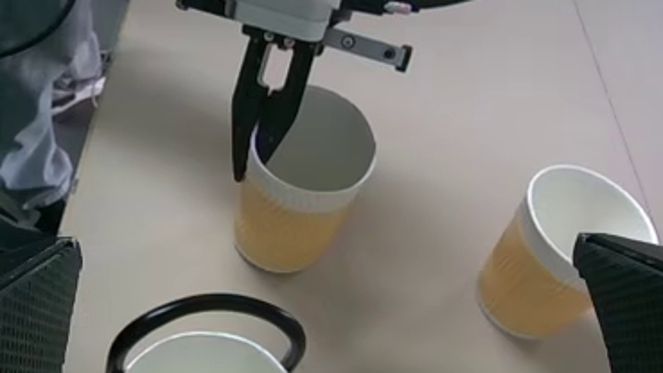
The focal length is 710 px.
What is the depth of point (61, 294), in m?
0.095
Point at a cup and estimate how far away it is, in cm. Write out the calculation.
Pixel: (532, 291)
Opposite edges: (486, 313), (618, 187)
Size in pixels = √((618 - 486)² + (313 - 187)²) = 182 px
Physical size ≈ 10.3 cm
Depth = focal length × physical size / size in pixels = 710 × 10.3 / 182 = 40.2 cm
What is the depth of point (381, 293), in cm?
41.2
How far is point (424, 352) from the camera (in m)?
0.395
